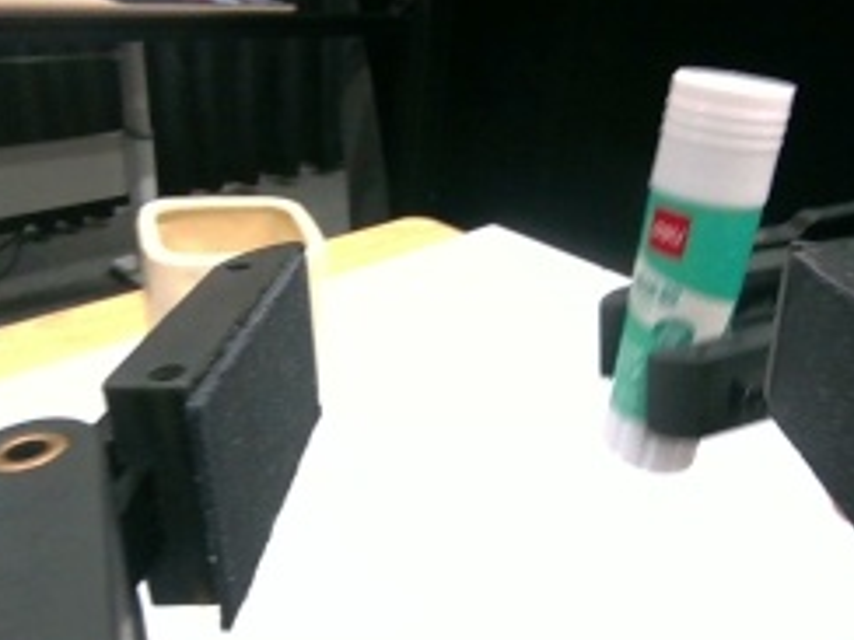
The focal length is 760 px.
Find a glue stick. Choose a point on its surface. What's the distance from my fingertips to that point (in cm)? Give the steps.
Where the fingertips would meet: pixel (561, 343), depth ~ 11.2 cm
Glue stick: pixel (726, 110), depth ~ 15.7 cm
Ahead = object depth - fingertip depth = 15.7 - 11.2 = 4.5 cm
Right of the fingertips ~ 3.8 cm
Down from the fingertips ~ -4.8 cm
Total distance = sqrt(ahead**2 + right**2 + down**2) = sqrt(4.5**2 + 3.8**2 + (-4.8)**2) = 7.6 cm
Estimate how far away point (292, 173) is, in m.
2.693
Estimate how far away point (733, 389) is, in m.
0.176
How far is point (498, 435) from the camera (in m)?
0.434
